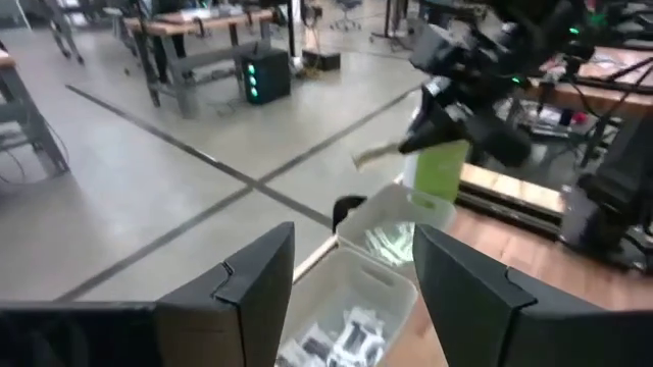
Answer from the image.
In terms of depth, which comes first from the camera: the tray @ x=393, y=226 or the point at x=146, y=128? the tray @ x=393, y=226
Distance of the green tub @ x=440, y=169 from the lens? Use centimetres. roughly 58.9cm
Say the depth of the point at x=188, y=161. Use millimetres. roughly 2616mm
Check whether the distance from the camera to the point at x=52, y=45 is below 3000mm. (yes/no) no
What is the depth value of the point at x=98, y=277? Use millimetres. roughly 1636mm
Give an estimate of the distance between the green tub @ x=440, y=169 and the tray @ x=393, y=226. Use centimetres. roughly 13.2cm
